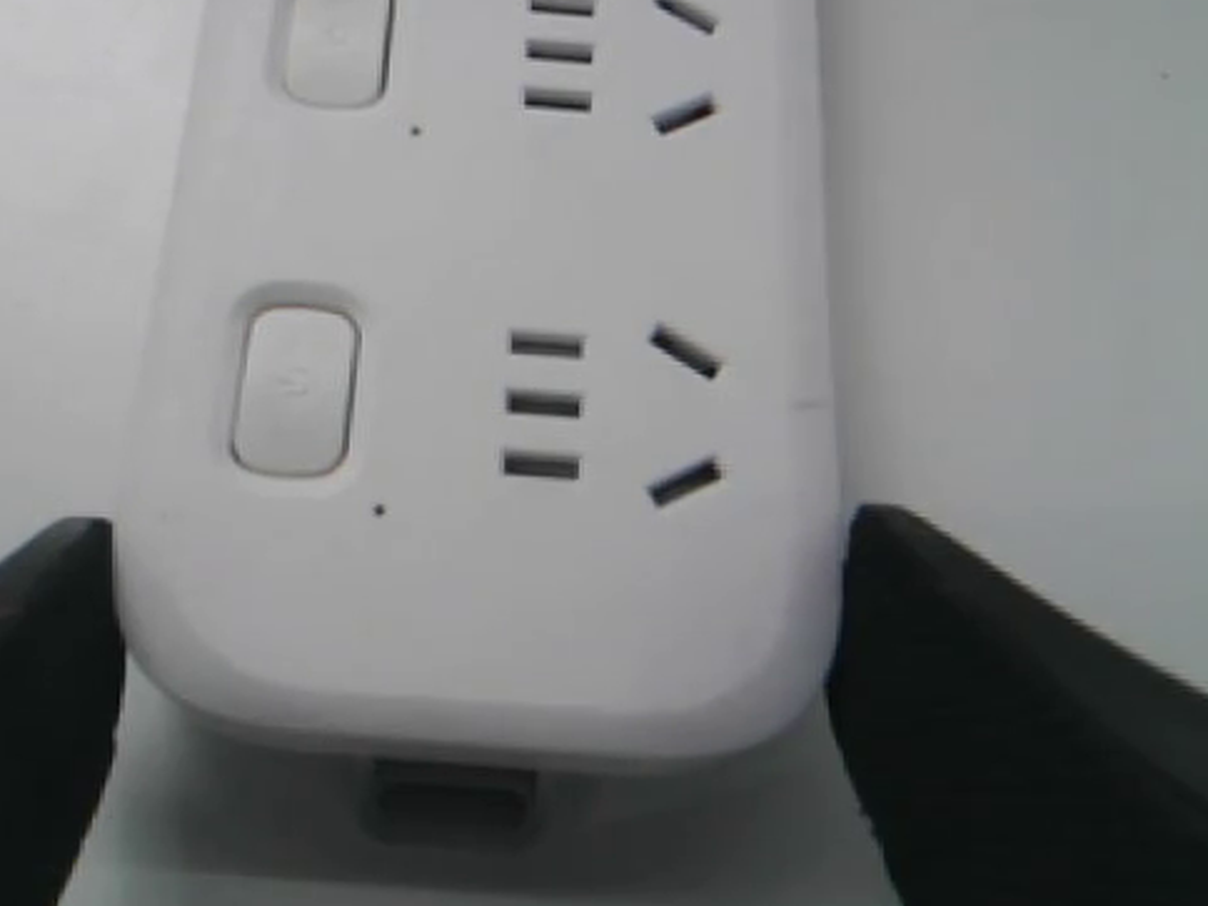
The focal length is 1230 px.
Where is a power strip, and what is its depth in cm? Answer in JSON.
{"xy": [485, 477], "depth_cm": 10.5}
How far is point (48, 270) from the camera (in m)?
0.15
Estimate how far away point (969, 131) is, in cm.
16.9
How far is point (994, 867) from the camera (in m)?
0.09
